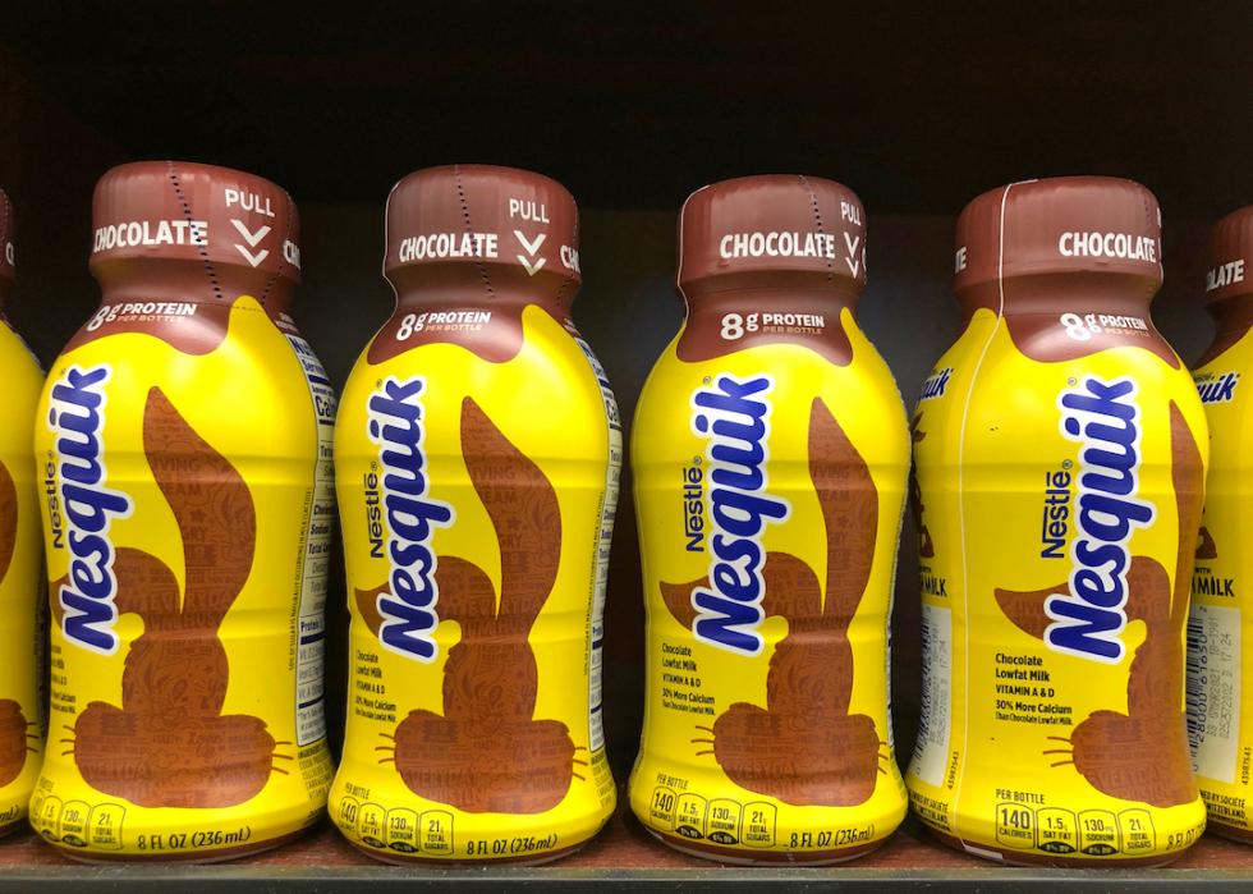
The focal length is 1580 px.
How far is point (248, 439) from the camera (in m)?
0.322
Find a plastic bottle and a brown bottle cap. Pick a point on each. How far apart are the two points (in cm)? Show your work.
Plastic bottle: at (184, 530), depth ≈ 31.8 cm
Brown bottle cap: at (196, 220), depth ≈ 32.8 cm
Gap in the image plane ≈ 6.4 cm
Depth gap = 32.8 − 31.8 = 1.0 cm
Distance = √(gap in the image plane² + depth gap²) = √(6.4² + 1.0²) = 6.5 cm
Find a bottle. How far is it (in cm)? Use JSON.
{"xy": [478, 533], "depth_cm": 31.7}
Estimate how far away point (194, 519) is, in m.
0.318
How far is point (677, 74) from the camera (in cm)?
36.8
